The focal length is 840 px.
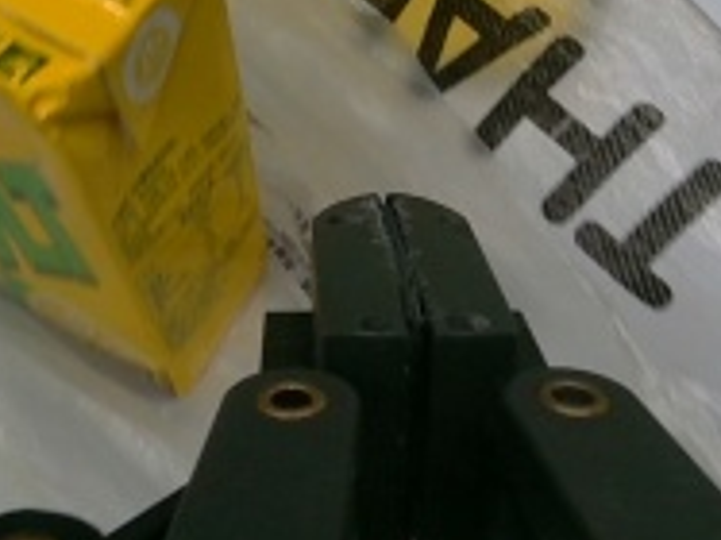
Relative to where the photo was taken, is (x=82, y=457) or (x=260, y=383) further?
(x=82, y=457)

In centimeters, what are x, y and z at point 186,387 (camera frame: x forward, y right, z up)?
(19.7, -4.1, -2.8)

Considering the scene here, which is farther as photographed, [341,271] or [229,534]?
[341,271]

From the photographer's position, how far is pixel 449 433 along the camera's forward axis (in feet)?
0.268

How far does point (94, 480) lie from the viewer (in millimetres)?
190

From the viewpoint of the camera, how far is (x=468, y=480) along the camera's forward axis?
8.3 centimetres

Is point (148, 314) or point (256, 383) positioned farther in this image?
point (148, 314)

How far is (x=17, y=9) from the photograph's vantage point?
4.53 inches

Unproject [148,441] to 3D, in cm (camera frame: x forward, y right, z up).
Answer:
(19.4, -4.9, -4.0)

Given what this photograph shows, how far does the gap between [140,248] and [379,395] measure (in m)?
0.078

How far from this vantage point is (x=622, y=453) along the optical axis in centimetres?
6.7

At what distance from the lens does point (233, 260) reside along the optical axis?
18.6 cm

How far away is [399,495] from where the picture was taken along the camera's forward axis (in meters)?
0.084

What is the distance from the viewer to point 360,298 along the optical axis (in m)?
0.086

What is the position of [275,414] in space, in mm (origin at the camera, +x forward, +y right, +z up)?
(71, -7, -12)

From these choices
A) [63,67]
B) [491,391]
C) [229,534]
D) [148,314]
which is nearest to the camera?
[229,534]

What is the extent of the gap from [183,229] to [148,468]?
0.214 feet

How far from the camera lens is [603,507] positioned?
6.1cm

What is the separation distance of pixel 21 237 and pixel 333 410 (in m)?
0.108

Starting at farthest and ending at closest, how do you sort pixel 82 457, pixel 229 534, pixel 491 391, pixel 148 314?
pixel 82 457 → pixel 148 314 → pixel 491 391 → pixel 229 534

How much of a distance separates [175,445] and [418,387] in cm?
12.3

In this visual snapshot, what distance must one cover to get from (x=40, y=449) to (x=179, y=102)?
0.328 ft
